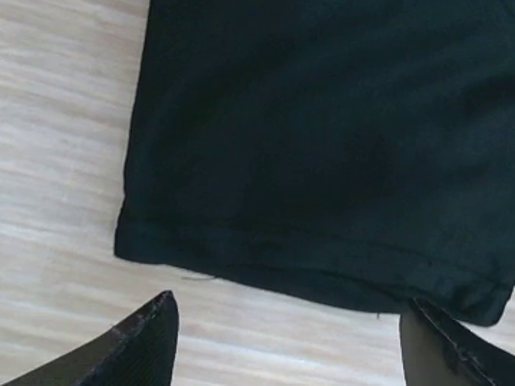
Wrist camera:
Horizontally, the cloth at (382, 75) is offset from the gripper to the right.
The forward offset of the cloth at (382, 75) from the gripper's fingertips along the tool axis is 0.07 meters.
